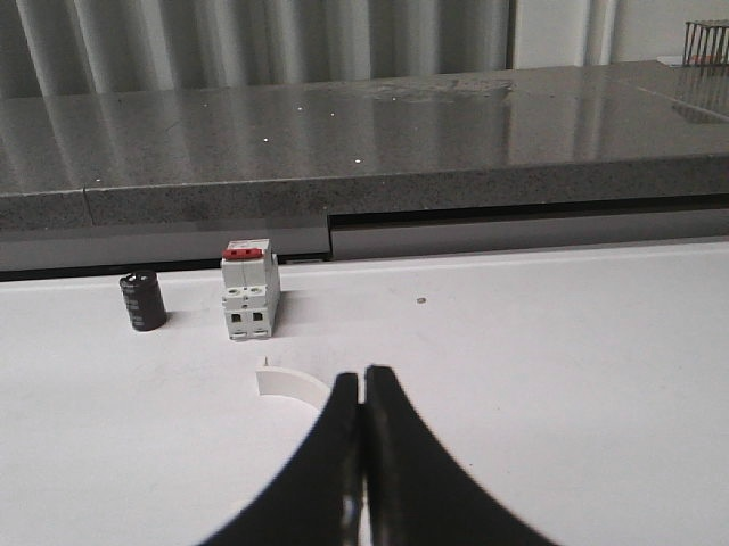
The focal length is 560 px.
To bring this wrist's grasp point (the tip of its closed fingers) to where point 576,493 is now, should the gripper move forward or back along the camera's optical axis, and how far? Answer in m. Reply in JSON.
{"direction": "forward", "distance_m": 0.199}

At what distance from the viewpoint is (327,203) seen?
0.547m

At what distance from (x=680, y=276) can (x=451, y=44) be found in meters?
0.639

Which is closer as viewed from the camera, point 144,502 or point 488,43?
point 144,502

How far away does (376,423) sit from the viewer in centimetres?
9.1

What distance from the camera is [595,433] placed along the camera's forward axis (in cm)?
35.5

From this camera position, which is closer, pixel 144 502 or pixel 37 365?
pixel 144 502

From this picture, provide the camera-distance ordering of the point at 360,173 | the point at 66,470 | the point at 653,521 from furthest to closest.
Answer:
the point at 360,173, the point at 66,470, the point at 653,521

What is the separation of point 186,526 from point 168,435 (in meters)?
0.079

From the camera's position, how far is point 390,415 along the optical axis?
0.301ft

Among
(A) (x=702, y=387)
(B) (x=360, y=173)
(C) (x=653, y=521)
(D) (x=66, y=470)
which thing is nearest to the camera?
(C) (x=653, y=521)

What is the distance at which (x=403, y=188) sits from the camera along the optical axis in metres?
0.540

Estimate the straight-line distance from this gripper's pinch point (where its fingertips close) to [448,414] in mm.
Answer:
277

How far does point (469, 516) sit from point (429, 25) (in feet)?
3.317

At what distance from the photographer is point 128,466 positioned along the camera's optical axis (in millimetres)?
354

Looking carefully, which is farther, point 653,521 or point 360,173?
point 360,173

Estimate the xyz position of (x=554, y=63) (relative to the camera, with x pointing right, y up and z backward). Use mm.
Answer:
(360, 367, -1053)

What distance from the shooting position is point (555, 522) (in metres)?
0.299

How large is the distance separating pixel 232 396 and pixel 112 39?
2.772 feet

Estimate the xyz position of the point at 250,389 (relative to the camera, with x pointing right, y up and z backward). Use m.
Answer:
(-0.082, -0.096, -0.414)

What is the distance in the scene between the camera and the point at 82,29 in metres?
0.982

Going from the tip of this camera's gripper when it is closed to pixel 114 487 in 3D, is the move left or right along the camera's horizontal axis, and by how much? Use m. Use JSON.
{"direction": "left", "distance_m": 0.151}

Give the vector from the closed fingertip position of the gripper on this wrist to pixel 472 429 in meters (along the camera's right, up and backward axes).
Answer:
(0.069, -0.078, -0.248)

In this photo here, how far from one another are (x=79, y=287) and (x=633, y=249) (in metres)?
0.567

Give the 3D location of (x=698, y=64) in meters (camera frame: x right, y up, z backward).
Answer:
(0.589, 0.341, -0.985)

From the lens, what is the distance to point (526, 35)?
1.028 meters

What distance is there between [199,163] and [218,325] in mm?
200
